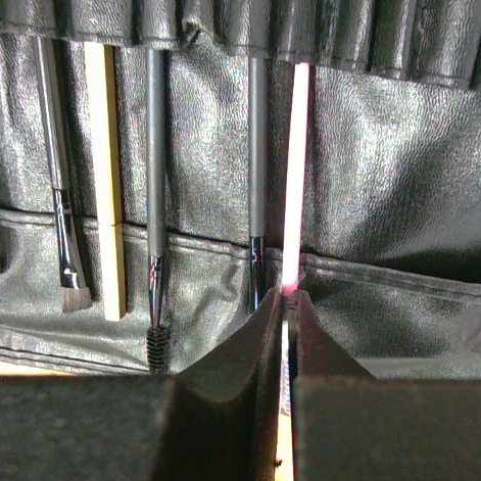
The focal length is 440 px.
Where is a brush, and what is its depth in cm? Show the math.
Position in the image: (71, 276)
Edges: (47, 39), (77, 309)
Size in pixels = √((77 - 47)² + (309 - 39)²) = 272 px
True size ≈ 9.7 cm
Depth = focal length · true size / size in pixels = 440 · 9.7 / 272 = 15.7 cm
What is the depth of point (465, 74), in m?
0.11
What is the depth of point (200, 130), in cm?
14.2
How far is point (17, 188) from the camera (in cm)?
16.0
